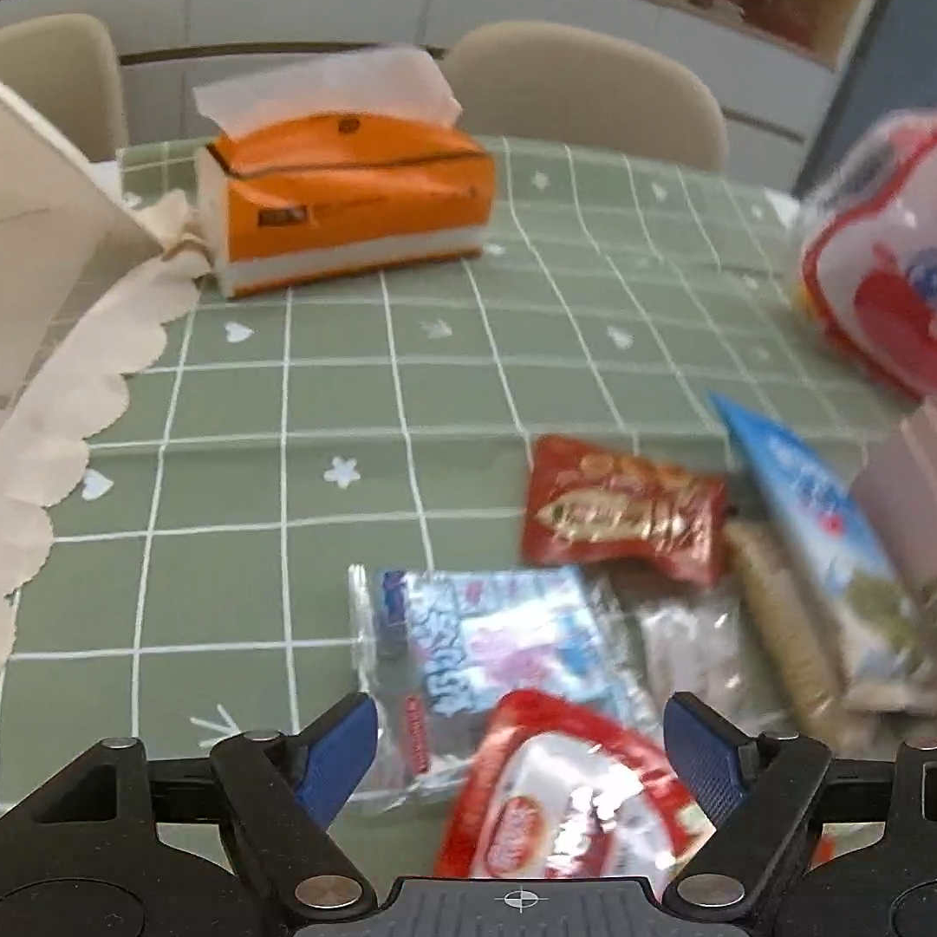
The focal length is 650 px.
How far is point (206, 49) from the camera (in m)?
0.768
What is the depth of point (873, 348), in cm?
36.8
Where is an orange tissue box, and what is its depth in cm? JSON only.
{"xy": [353, 200], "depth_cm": 28.5}
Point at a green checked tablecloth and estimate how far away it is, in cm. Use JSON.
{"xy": [344, 339], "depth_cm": 28.9}
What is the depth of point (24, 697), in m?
0.155
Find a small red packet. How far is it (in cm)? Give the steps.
Location: (621, 512)
Edges: (526, 497), (725, 522)
Apparent size = √((725 − 526)² + (522 − 497)²) = 201 px
Actual size ≈ 7.7 cm
Depth = focal length × actual size ÷ apparent size = 650 × 7.7 ÷ 201 = 24.9 cm
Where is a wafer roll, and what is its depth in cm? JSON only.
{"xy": [777, 616], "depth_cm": 21.9}
